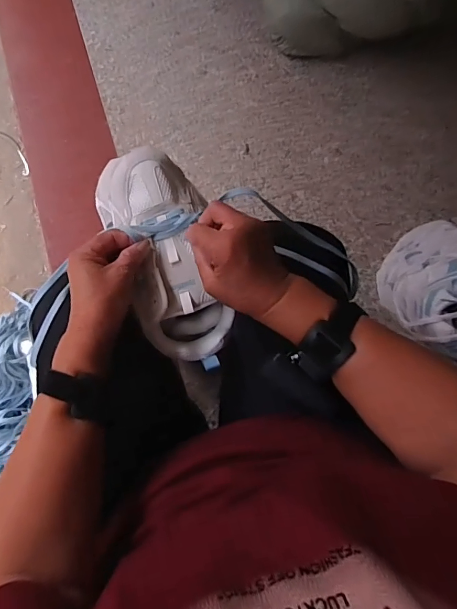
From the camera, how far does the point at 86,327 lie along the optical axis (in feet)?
1.18

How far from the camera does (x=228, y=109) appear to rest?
959mm

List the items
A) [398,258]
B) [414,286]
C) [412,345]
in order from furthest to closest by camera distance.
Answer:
[398,258]
[414,286]
[412,345]

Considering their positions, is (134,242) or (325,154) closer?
(134,242)

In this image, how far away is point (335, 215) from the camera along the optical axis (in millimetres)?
934

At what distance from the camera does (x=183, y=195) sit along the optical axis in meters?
0.47

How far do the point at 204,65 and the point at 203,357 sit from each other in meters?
0.84

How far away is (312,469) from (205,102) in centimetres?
88.2

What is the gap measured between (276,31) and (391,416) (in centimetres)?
93.3

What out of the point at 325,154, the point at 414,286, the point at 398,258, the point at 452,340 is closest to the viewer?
the point at 452,340

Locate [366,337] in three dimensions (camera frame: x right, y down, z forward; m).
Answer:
(0.111, 0.023, 0.376)

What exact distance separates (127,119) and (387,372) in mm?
845

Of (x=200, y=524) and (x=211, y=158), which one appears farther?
(x=211, y=158)

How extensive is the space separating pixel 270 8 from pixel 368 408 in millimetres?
938

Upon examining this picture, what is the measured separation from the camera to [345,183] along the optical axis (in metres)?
0.94

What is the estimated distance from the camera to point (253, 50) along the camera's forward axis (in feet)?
3.24

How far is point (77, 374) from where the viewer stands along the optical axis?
34.6cm

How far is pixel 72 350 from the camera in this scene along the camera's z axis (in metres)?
0.35

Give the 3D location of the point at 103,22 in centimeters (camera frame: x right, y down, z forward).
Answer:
(-32.4, -73.9, 96.1)

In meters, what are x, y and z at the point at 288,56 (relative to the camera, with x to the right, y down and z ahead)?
(0.144, -0.614, 0.985)

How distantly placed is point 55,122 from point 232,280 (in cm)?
80.9

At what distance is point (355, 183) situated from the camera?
0.95 metres

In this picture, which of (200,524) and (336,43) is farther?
(336,43)
